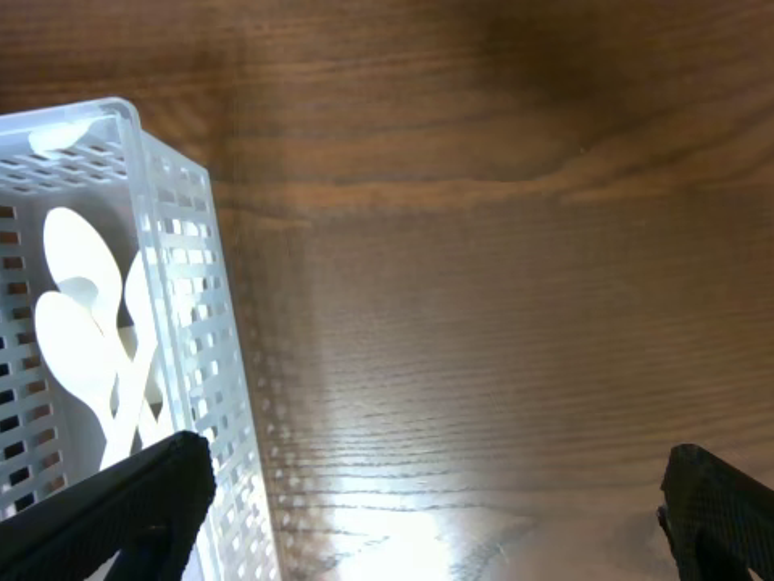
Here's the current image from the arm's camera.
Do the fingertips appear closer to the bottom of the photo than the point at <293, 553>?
no
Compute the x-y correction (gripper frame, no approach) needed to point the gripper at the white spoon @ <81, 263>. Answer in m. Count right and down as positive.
-0.190, 0.032
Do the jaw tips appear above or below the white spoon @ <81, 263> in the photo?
below
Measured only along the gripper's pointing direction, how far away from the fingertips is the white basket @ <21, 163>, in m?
0.164
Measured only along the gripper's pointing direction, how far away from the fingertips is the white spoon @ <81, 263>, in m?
0.186
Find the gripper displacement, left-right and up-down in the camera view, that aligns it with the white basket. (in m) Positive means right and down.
-0.188, -0.025
